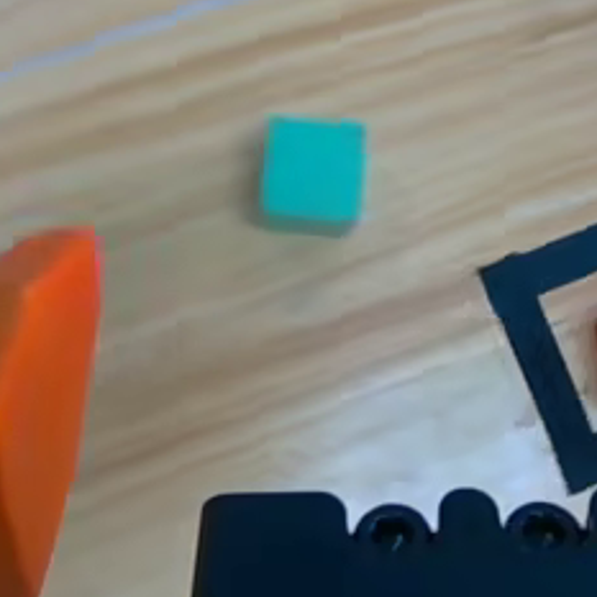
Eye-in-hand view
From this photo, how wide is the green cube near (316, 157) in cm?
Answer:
around 4.1 centimeters
